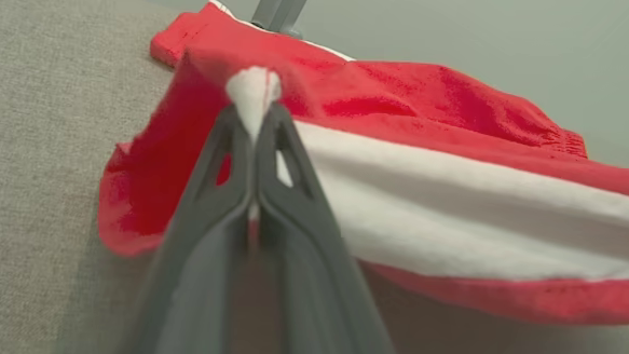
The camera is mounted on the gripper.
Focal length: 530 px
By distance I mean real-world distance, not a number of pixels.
distance between point (3, 2) and point (460, 39):
73.7 centimetres
lens-to-point (610, 57) distance:
98.4 centimetres
range to point (117, 68):
28.3 centimetres
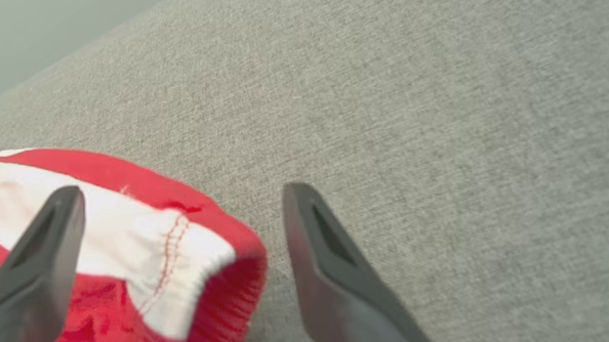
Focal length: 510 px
distance between point (268, 165) and point (53, 286):
11.1 centimetres
lens-to-point (259, 29) distance:
24.5 centimetres
range to point (79, 59):
33.7 centimetres
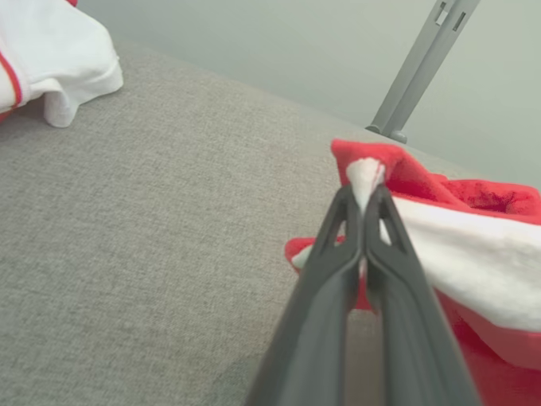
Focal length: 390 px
distance between point (410, 53) and point (398, 270):
69.6 centimetres
lens-to-point (9, 298) distance:
18.6 centimetres
range to point (188, 286):
21.1 centimetres
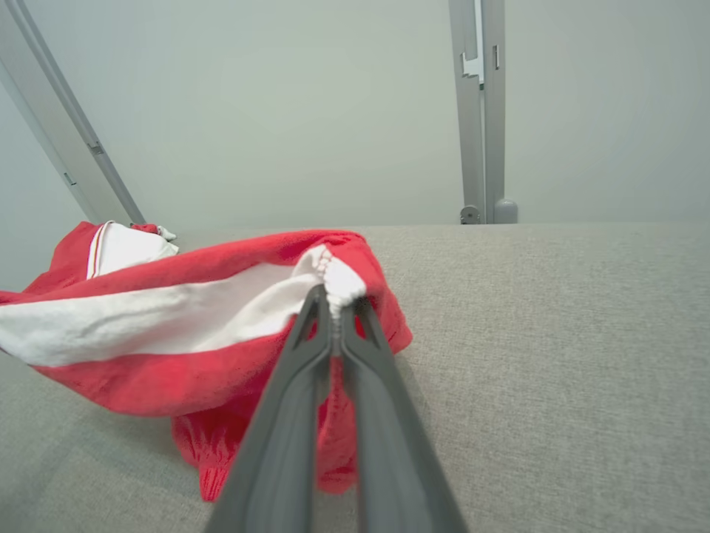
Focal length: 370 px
distance between point (472, 60) and point (636, 504):
60.5 centimetres
lens-to-point (123, 426) distance:
27.0 centimetres
range to point (472, 60):
58.9 centimetres
